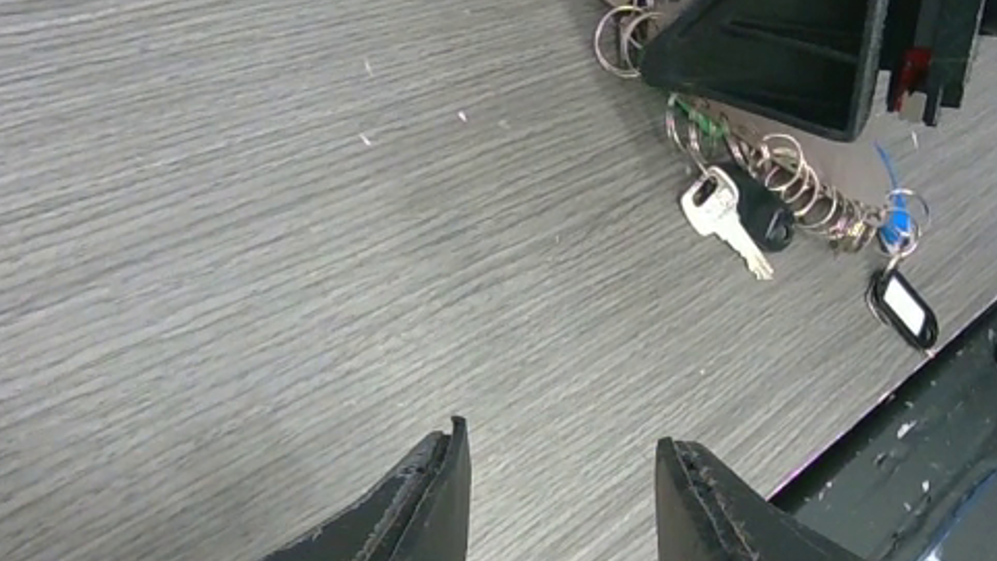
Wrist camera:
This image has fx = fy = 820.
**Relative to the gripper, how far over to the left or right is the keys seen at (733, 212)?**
Should be 63 mm to the right.

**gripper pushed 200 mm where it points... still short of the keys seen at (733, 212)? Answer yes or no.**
no

